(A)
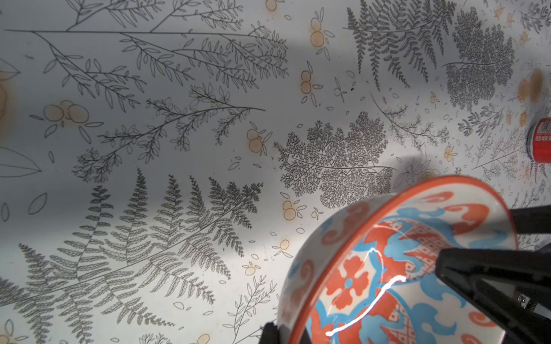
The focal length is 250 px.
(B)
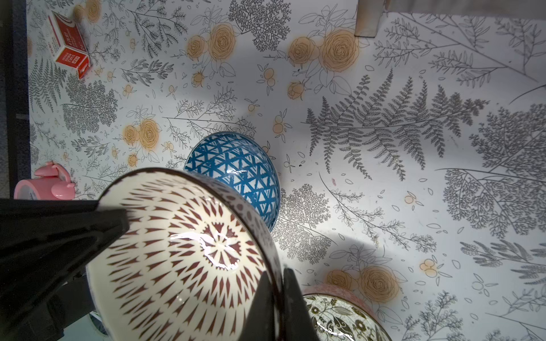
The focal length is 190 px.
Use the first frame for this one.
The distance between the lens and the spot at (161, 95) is 16.2 cm.
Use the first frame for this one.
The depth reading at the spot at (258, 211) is 19.6 cm.
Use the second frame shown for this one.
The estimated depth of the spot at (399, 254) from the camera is 20.1 cm.
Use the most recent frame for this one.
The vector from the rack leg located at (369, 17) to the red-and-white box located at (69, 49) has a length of 44.3 cm.
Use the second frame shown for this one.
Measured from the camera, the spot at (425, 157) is 18.6 cm away.
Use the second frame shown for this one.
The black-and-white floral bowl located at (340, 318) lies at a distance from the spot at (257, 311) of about 18.0 cm.
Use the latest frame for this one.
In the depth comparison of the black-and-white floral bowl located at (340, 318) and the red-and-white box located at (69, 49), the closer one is the black-and-white floral bowl.
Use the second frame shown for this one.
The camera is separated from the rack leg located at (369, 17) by 17.5 cm.
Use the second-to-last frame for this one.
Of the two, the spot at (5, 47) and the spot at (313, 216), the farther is the spot at (313, 216).
